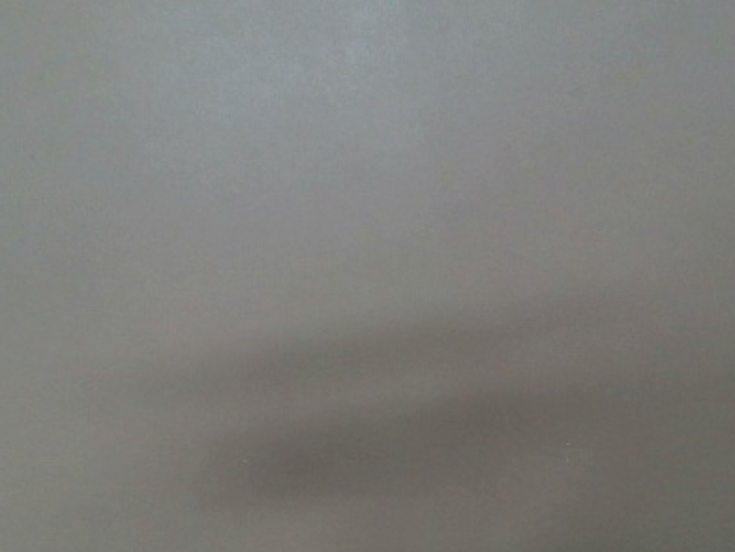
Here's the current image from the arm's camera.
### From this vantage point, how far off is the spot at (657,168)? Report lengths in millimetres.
613 millimetres

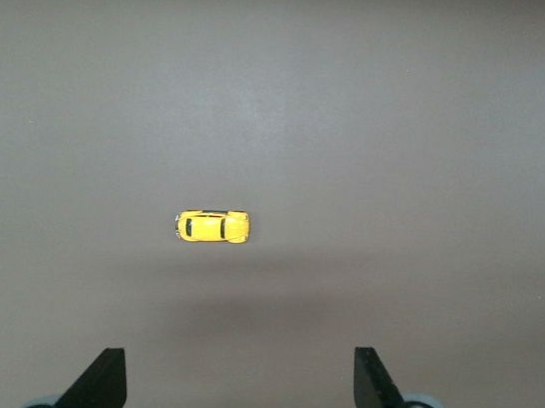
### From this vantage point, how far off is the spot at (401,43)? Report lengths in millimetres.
594 millimetres

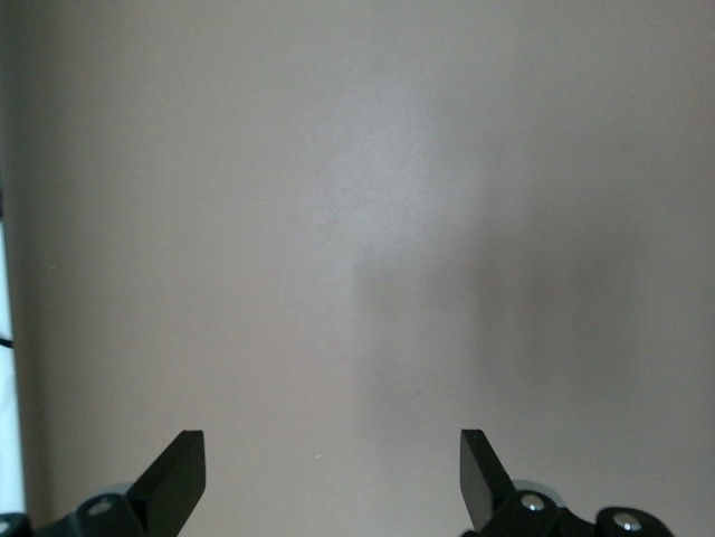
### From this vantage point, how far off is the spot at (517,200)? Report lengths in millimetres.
300 millimetres

